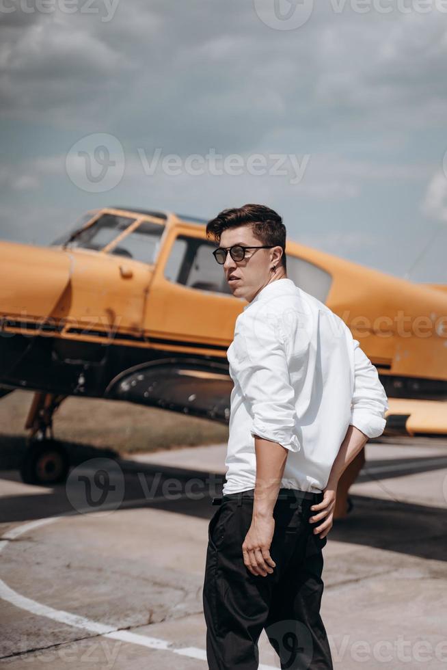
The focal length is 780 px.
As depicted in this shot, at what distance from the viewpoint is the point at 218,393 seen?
7711 mm

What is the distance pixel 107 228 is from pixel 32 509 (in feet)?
9.59

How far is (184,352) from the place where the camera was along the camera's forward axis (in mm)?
8172

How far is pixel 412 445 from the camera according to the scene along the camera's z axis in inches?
291

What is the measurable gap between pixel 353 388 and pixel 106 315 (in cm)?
538

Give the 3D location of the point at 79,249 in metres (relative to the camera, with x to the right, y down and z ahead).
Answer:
(-1.48, -0.88, 8.05)

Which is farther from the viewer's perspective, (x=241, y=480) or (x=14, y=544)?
(x=14, y=544)

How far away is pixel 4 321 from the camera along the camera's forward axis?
285 inches

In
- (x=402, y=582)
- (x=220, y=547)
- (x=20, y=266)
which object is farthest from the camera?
(x=20, y=266)

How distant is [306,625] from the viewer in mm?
2383

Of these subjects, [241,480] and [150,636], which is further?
[150,636]

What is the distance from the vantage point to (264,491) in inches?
85.7

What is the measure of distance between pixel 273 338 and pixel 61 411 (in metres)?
16.9

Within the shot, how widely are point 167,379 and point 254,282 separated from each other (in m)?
5.60

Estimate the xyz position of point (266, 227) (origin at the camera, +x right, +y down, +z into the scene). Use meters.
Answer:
(0.13, -0.33, 2.41)

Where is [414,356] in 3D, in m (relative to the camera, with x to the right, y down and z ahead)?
(2.17, 0.24, 8.88)

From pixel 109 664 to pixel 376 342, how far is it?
5578 mm

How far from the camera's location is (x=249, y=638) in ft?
7.30

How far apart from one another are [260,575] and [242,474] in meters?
0.29

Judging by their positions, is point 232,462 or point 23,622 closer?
point 232,462

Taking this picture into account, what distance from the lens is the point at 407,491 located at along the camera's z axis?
31.5 ft

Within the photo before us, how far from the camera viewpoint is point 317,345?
2.36 meters

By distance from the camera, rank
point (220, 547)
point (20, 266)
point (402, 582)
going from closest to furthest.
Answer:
point (220, 547), point (402, 582), point (20, 266)
